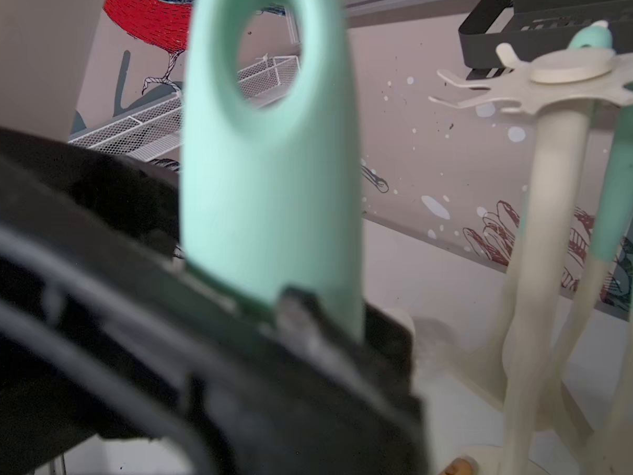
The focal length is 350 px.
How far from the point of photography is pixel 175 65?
60.1 cm

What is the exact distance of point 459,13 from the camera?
0.541 metres

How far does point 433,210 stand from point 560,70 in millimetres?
611

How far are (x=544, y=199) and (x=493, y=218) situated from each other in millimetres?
521

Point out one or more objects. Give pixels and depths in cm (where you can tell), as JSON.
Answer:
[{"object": "skimmer", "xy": [266, 187]}, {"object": "kitchen utensil rack", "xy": [571, 69], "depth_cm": 15.4}]

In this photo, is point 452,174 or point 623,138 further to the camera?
point 452,174

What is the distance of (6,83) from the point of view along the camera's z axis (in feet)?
0.225

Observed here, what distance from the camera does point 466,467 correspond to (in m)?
0.398

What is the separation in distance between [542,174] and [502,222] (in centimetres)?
52.2

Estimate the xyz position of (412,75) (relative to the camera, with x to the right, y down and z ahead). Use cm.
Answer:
(16.2, -26.5, 64.5)

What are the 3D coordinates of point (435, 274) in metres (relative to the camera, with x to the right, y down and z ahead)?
(0.206, 0.062, 0.664)

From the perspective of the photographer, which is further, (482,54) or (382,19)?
(382,19)

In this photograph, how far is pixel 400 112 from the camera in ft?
2.300

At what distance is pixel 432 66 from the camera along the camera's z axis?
61.3 centimetres

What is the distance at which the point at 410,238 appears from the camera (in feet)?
2.475

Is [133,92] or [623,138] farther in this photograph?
[133,92]

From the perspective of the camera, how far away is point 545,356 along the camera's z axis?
0.239 metres

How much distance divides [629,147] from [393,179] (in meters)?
0.629
